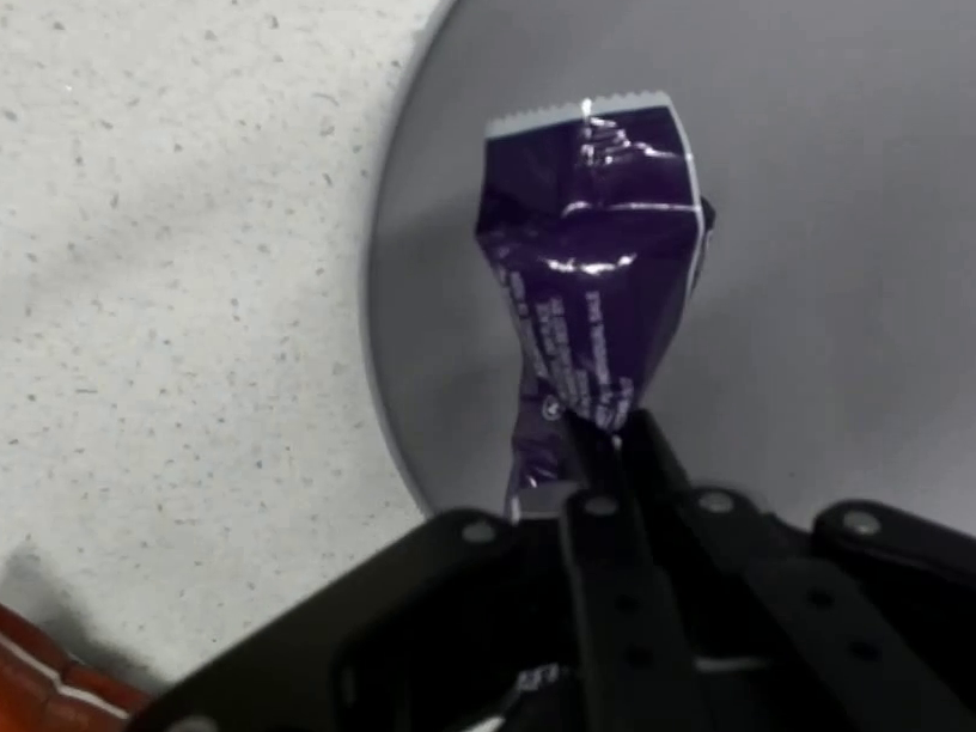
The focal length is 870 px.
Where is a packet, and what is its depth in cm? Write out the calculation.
Location: (593, 224)
Endpoints: (579, 102), (619, 427)
Size in pixels = √((619 - 579)² + (427 - 102)²) = 327 px
Real size ≈ 5.4 cm
Depth = focal length × real size / size in pixels = 870 × 5.4 / 327 = 14.4 cm
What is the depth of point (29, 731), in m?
0.255
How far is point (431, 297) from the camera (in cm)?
22.7
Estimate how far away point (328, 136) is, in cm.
21.7
